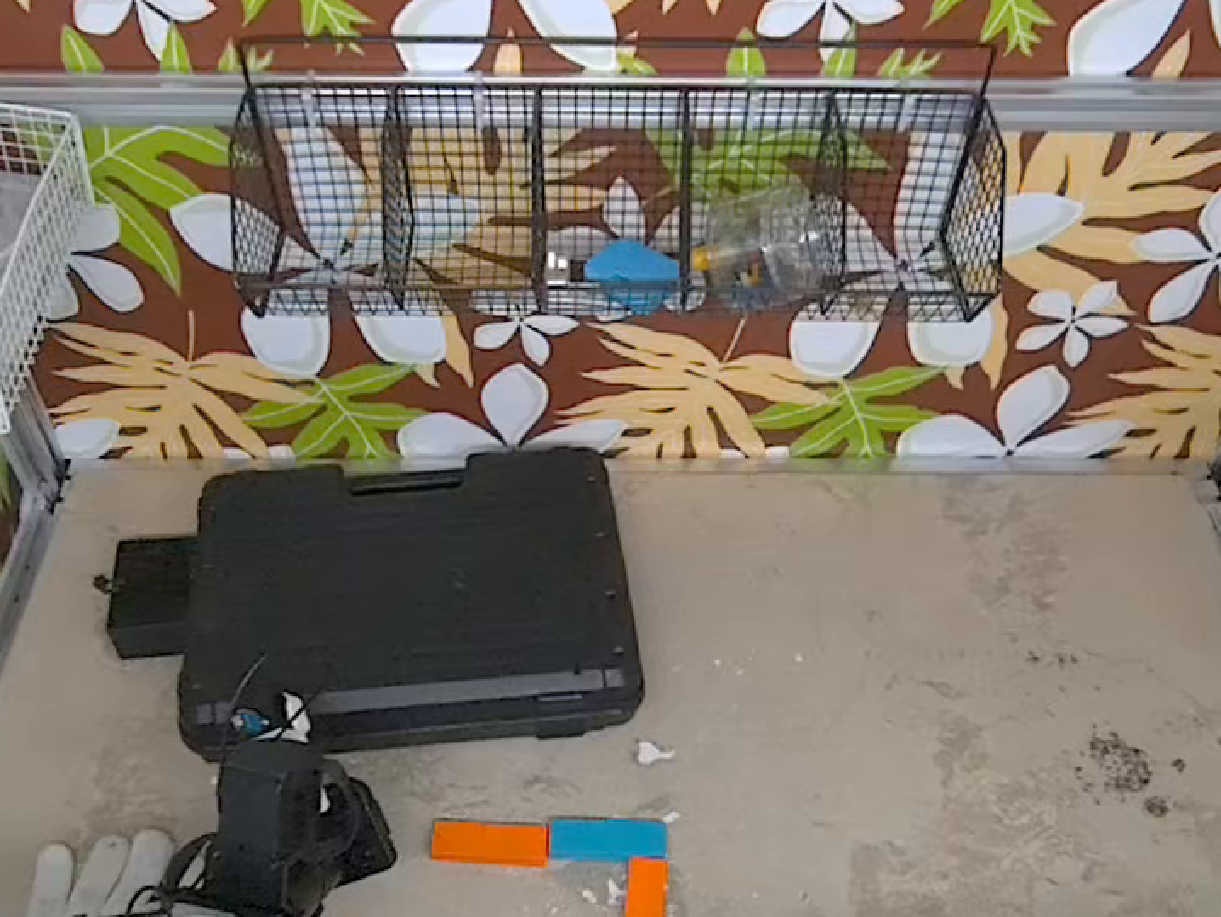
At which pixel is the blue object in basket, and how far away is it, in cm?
(626, 269), 96.0 cm
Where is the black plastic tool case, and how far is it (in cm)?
(306, 613), 101.9 cm
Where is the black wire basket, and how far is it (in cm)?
(466, 177), 98.0 cm
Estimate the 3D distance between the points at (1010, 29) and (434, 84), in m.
0.432
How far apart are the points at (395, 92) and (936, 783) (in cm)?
68.5
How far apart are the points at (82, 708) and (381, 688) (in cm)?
28.1
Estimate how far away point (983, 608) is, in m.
1.132
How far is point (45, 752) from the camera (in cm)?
102.6
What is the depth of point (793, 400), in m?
1.203
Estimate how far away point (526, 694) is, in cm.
98.6
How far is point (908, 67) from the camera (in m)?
0.949
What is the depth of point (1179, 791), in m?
1.011
